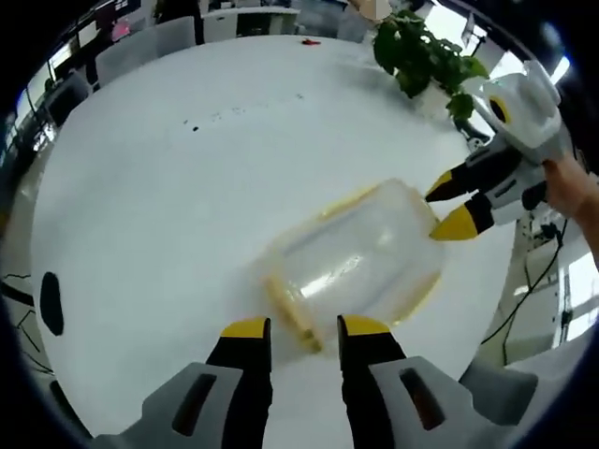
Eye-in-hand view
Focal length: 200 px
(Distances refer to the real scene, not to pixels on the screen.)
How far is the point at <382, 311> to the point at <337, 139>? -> about 26.3 centimetres
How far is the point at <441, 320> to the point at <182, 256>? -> about 35.0 centimetres
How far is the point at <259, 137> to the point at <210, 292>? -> about 22.3 centimetres
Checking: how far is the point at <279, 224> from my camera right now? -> about 22.4 centimetres
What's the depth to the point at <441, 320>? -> about 21.5 centimetres
